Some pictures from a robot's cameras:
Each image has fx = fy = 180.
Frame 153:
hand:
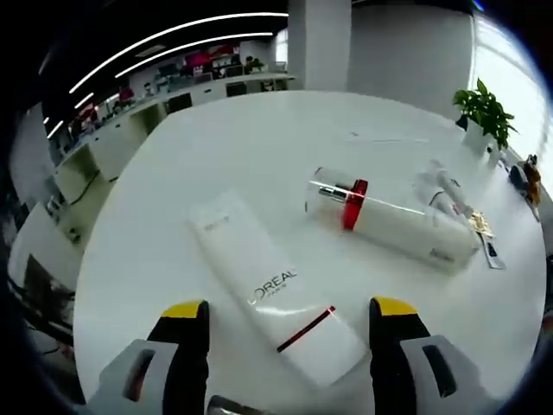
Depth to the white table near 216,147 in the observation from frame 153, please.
~28.6 centimeters
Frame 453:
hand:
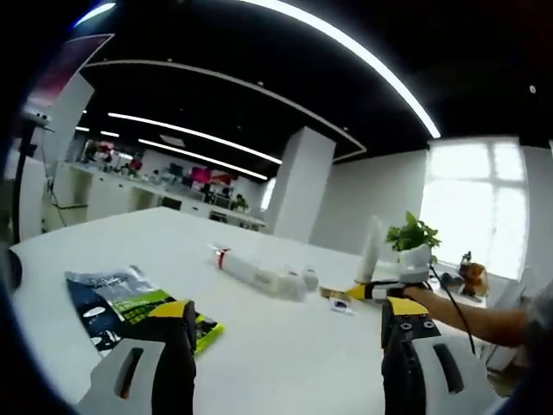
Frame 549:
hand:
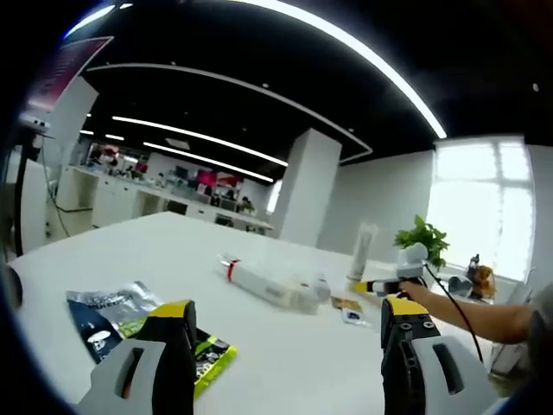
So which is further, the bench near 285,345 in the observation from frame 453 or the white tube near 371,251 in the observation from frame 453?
the white tube
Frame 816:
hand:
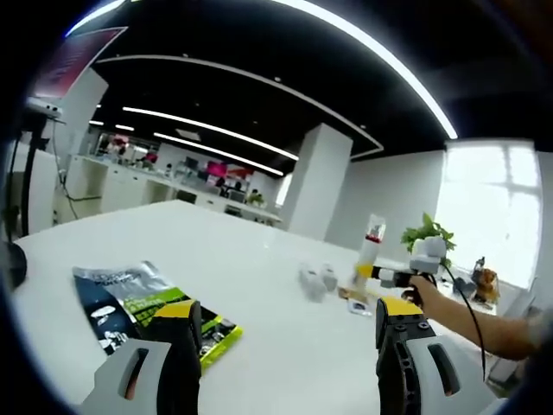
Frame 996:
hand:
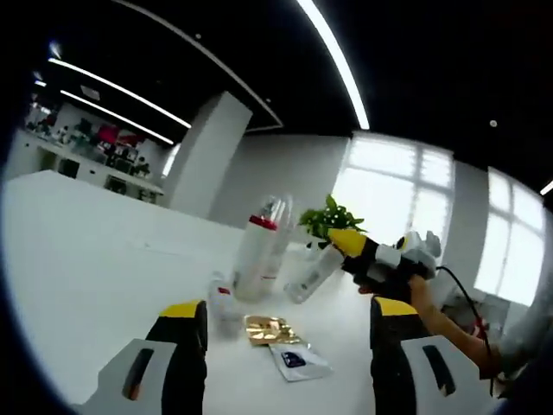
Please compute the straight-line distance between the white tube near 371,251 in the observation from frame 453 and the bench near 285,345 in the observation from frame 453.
~30.9 centimeters
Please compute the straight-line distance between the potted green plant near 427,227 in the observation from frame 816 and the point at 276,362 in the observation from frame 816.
~111.0 centimeters
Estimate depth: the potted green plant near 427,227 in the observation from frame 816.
~84.2 centimeters
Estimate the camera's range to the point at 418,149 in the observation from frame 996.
~201.9 centimeters
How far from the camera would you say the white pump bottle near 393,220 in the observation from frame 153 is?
~13.2 centimeters
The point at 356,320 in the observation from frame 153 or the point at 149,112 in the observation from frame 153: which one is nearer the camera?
the point at 356,320 in the observation from frame 153
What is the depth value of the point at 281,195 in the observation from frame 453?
~314.8 centimeters
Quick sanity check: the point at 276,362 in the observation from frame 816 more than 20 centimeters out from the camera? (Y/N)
N
